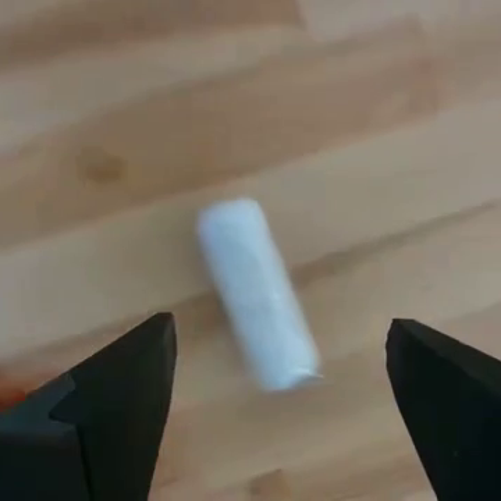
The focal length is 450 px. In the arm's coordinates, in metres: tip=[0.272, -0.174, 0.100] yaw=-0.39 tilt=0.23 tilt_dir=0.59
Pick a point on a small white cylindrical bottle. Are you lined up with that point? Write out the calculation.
Small white cylindrical bottle: at (259, 294)
Spot straight below the gripper: (241, 273)
Offset right in the picture ≈ 0.008 m
Offset up in the picture ≈ -0.009 m
Picture right, in the arm's axes = (cos(yaw), sin(yaw)) = (cos(-0.39), sin(-0.39)) = (0.925, -0.380)
Picture up, in the arm's axes = (-sin(yaw), cos(yaw)) = (0.380, 0.925)
Move = offset right · picture right + offset up · picture up = 0.008 · (0.925, -0.380) + (-0.009) · (0.380, 0.925) = (0.004, -0.011) m
Target = tip + move = (0.272, -0.174) + (0.004, -0.011) = (0.276, -0.185) m
Length of the move = √(0.004² + (-0.011)²) = 0.012 m
Lined up (within 0.02 m)? 0.012 < 0.02, so yes
